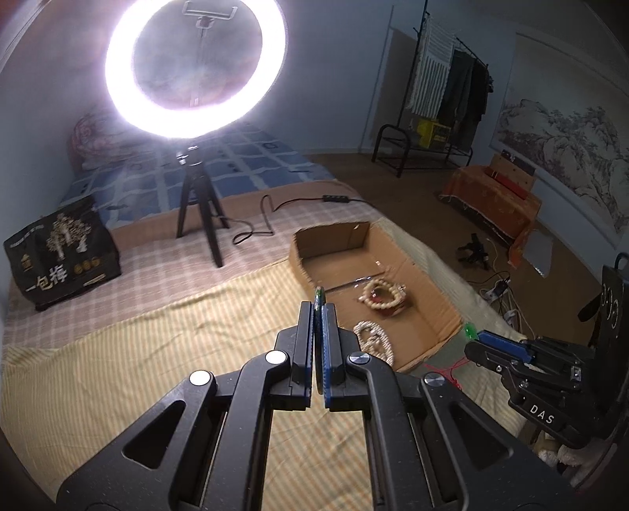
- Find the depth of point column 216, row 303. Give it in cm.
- Roughly 32.9 cm from the viewpoint.
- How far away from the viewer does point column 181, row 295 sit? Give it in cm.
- Depth: 32.8 cm.
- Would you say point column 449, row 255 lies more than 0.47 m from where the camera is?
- Yep
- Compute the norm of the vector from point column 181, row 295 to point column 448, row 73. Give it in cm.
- Around 245.2 cm.
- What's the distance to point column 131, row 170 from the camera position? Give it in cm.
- Depth: 66.9 cm.
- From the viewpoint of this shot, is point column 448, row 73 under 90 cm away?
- Nope
